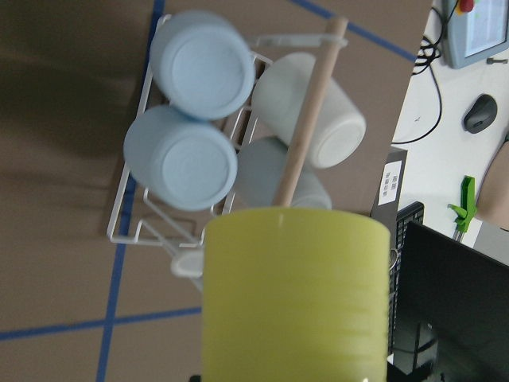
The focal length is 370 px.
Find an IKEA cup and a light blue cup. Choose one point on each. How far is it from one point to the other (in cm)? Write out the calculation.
IKEA cup: pixel (177, 154), depth ≈ 22.5 cm
Light blue cup: pixel (202, 65), depth ≈ 21.9 cm
Difference across the image ≈ 5.5 cm
Depth difference = 22.5 - 21.9 = 0.6 cm
Distance = sqrt(difference across the image^2 + depth difference^2) = sqrt(5.5^2 + 0.6^2) = 5.5 cm
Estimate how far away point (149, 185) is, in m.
0.236
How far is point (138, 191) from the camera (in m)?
0.382
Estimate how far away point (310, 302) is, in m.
0.106
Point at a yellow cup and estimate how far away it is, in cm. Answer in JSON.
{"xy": [296, 278], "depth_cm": 10.7}
